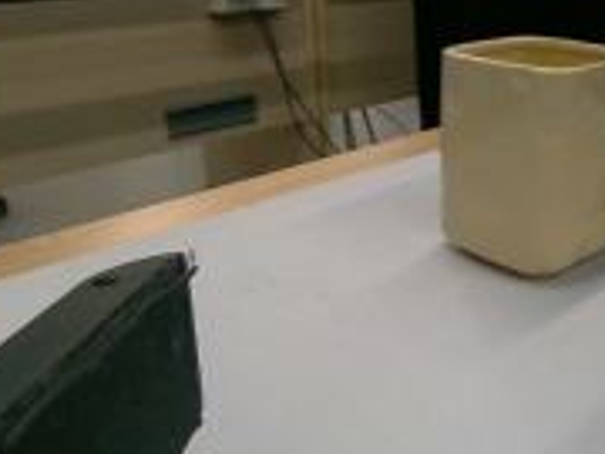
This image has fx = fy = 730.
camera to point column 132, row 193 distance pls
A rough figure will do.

225 centimetres

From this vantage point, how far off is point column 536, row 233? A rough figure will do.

35 centimetres

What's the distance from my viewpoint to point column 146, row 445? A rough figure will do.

9 centimetres

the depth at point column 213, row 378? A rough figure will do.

31 centimetres

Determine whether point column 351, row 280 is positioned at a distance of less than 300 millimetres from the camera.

no

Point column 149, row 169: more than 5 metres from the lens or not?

no

